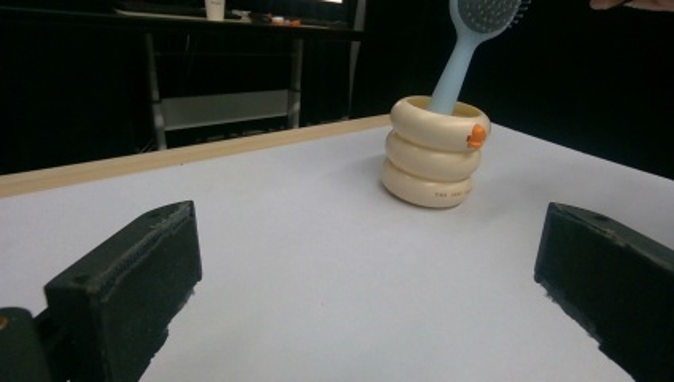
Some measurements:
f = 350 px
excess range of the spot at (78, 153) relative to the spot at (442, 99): 92.5 cm.
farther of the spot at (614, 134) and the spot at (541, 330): The spot at (614, 134).
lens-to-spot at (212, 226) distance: 29.7 cm.
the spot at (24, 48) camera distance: 107.3 cm.
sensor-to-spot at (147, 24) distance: 94.7 cm.
